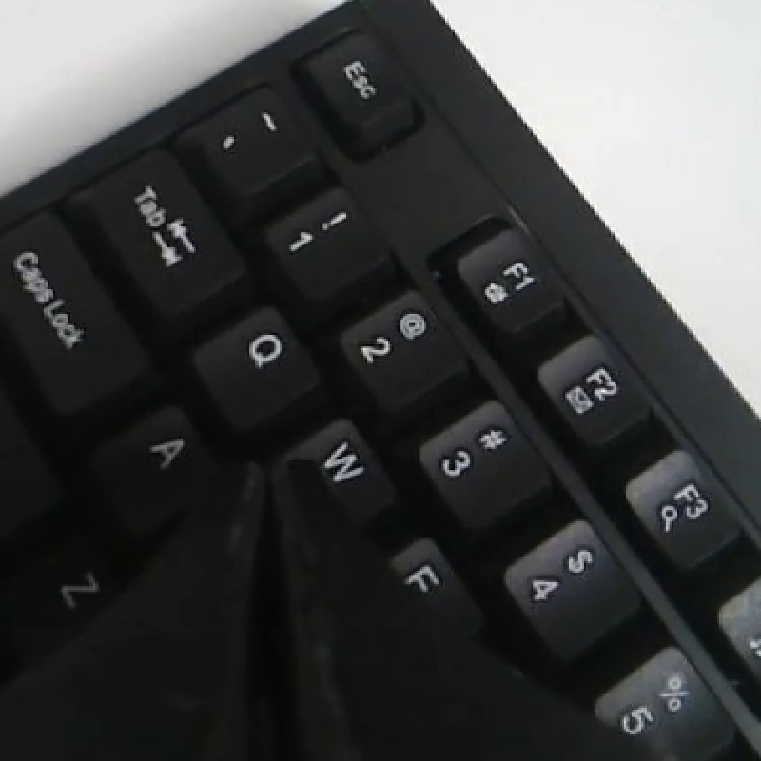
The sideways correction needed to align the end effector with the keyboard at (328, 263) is 0.010 m right.
